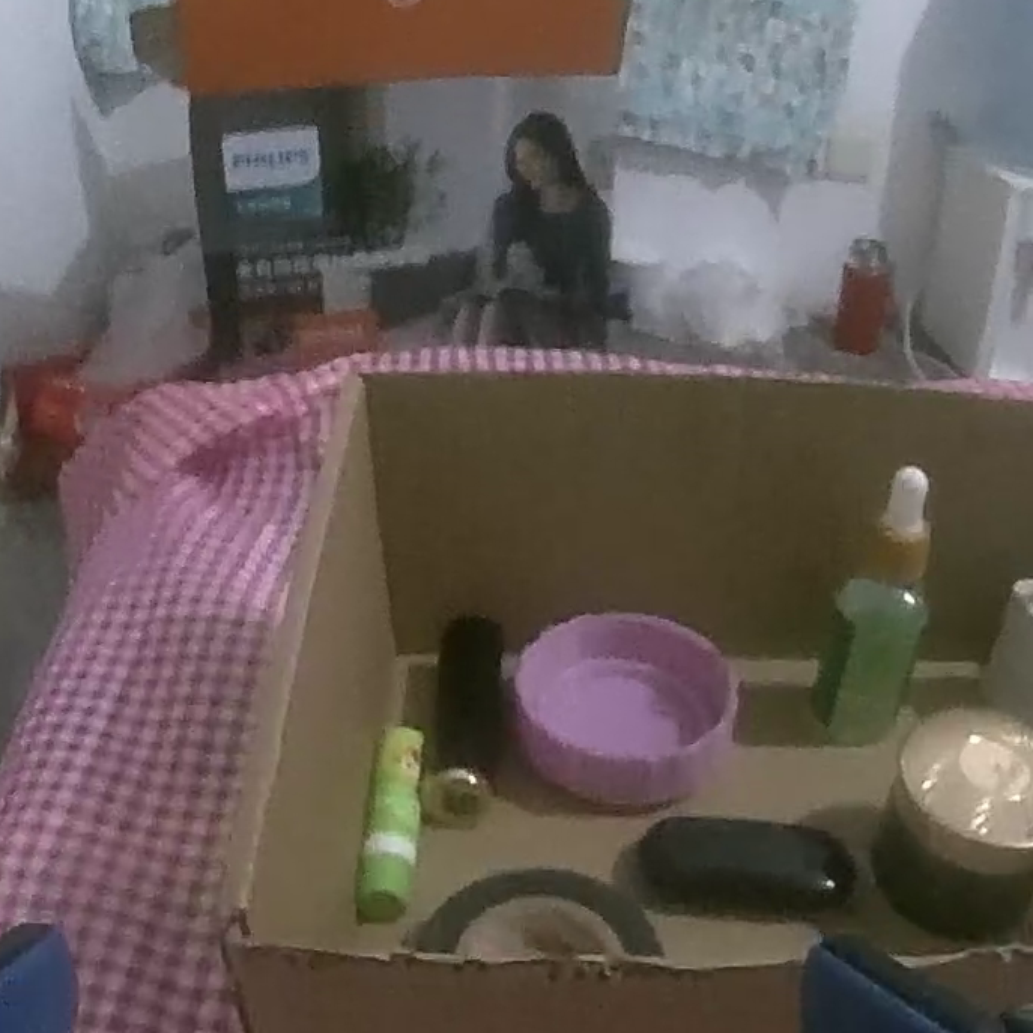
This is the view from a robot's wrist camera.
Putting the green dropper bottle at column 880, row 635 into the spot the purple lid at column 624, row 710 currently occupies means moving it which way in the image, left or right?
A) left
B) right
A
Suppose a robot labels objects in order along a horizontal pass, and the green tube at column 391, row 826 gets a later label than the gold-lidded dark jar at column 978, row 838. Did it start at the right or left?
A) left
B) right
B
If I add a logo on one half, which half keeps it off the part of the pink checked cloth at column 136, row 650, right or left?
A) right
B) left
A
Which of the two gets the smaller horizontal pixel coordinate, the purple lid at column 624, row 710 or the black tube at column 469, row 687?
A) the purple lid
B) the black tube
B
